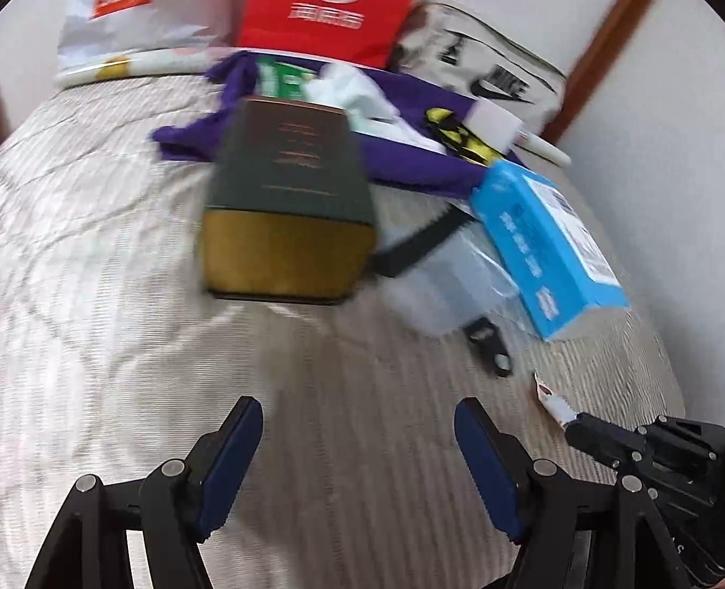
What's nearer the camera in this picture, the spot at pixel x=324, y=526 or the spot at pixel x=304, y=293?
spot at pixel x=324, y=526

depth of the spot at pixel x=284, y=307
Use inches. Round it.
7

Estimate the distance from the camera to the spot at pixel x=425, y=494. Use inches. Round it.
5

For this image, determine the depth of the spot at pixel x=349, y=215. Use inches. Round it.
5

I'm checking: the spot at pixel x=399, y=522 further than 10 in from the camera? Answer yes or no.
No.

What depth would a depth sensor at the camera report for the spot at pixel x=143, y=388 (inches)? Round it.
5

